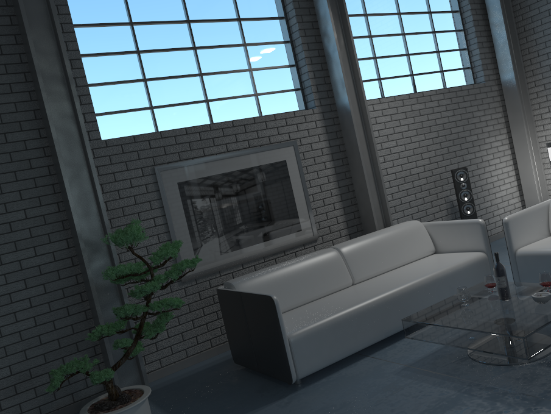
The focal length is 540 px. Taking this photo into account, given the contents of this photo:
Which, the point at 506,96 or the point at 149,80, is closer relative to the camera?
the point at 149,80

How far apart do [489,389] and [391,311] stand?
1126 millimetres

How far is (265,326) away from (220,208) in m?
1.50

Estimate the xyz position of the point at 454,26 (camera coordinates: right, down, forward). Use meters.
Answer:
(2.34, -2.36, 7.04)

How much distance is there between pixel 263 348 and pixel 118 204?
169 centimetres

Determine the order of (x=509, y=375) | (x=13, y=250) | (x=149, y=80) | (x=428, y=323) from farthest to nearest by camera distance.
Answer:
(x=149, y=80) → (x=13, y=250) → (x=428, y=323) → (x=509, y=375)

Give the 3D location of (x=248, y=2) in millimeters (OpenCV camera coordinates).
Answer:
(-273, -2047, 5425)

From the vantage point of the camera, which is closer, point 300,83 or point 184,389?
point 184,389

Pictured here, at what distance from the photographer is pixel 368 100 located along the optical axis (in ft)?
19.4

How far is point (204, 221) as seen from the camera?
188 inches

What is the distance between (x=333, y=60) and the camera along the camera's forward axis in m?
5.42

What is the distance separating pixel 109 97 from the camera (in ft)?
15.2

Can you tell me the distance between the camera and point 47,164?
164 inches

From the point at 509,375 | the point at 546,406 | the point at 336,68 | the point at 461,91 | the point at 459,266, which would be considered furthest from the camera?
the point at 461,91

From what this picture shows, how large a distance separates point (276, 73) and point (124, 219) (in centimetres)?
222

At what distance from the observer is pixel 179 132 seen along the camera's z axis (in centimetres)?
473

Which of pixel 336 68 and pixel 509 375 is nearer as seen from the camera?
pixel 509 375

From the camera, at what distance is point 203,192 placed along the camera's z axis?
4789 mm

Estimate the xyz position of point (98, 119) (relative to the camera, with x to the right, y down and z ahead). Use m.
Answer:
(-1.49, -0.73, 4.58)

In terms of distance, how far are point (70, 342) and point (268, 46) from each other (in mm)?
3354

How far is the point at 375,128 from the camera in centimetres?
593

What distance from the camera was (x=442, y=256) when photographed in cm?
488

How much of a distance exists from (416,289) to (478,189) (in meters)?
3.09
